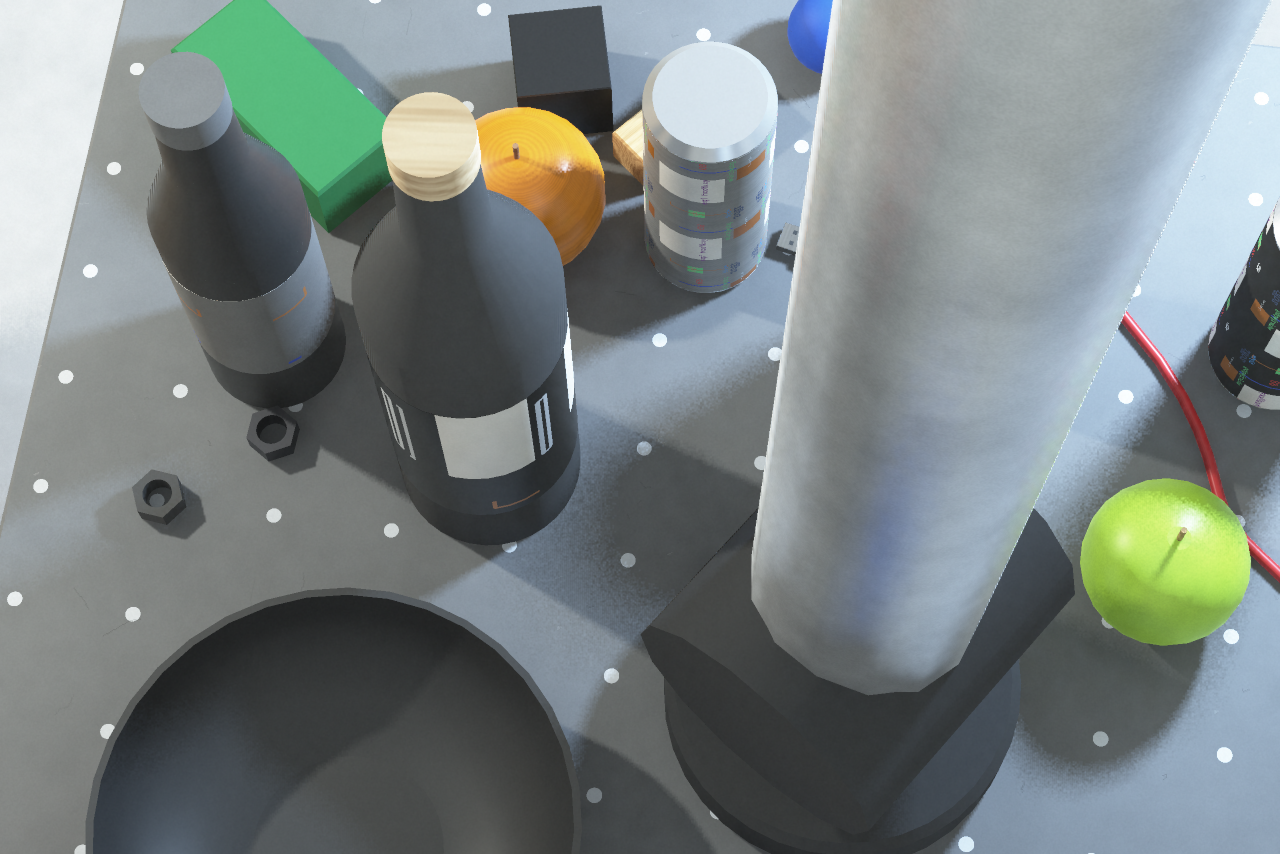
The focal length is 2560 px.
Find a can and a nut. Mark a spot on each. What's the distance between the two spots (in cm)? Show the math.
Can: at (708, 165), depth: about 99.1 cm
Nut: at (152, 484), depth: about 107.6 cm
Difference across the image: about 26.4 cm
Depth difference = 107.6 - 99.1 = 8.5 cm
Distance = sqrt(difference across the image^2 + depth difference^2) = sqrt(26.4^2 + 8.5^2) = 27.7 cm
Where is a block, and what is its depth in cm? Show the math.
Pixel: (297, 106)
Edge pixels: (217, 13), (373, 195)
Size in pixels = sqrt((373 - 217)^2 + (195 - 13)^2) = 240 px
Real size: about 10.4 cm
Depth = focal length * real size / size in pixels = 2560 * 10.4 / 240 = 110.9 cm
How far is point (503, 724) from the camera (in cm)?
102.1
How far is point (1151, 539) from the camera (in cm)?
100.6
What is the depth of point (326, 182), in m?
1.09
